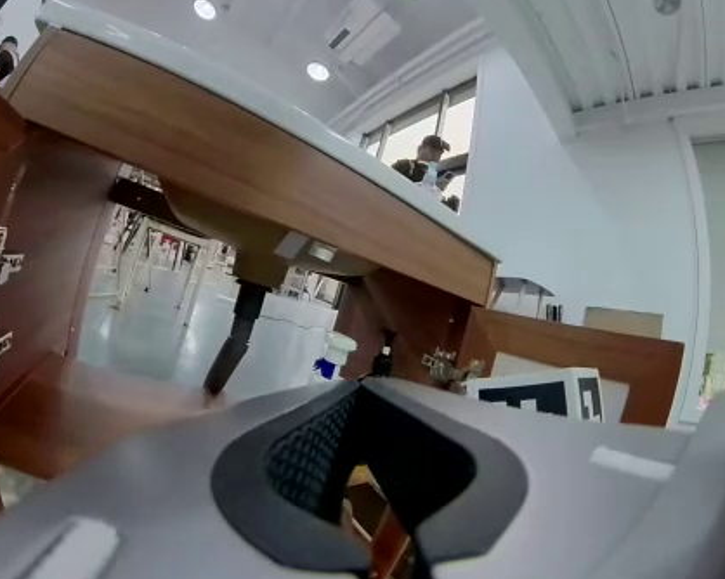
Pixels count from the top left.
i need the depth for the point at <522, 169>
235.2 centimetres
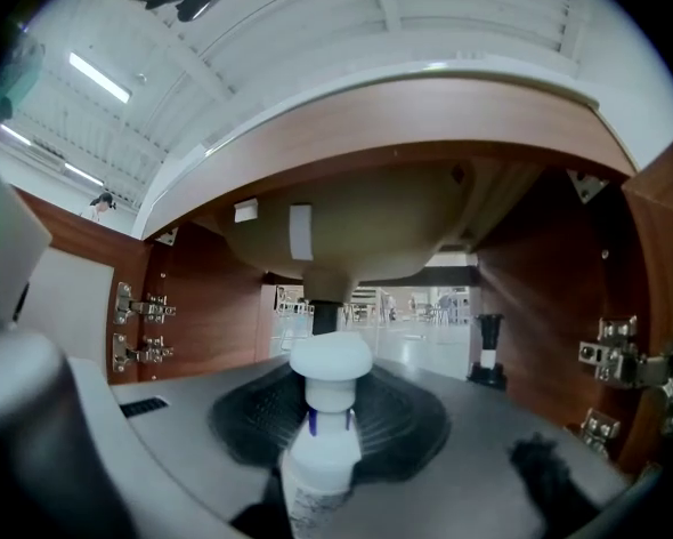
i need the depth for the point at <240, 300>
39.7 centimetres
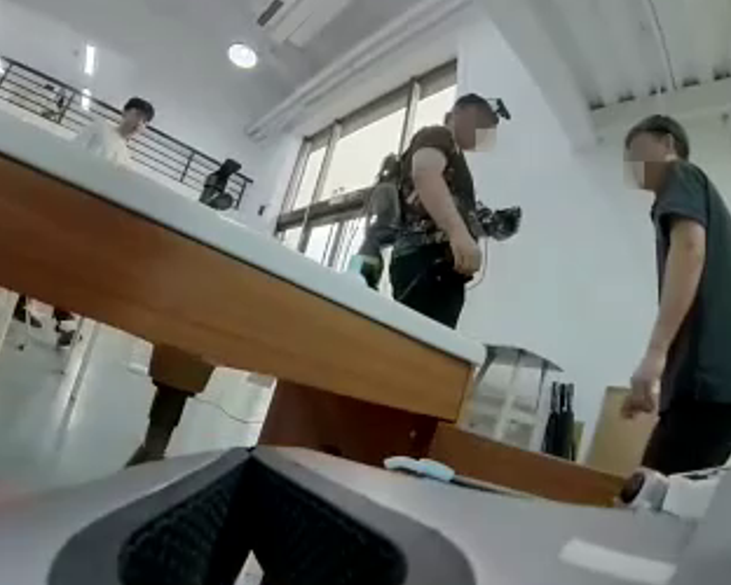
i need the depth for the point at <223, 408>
182.6 centimetres
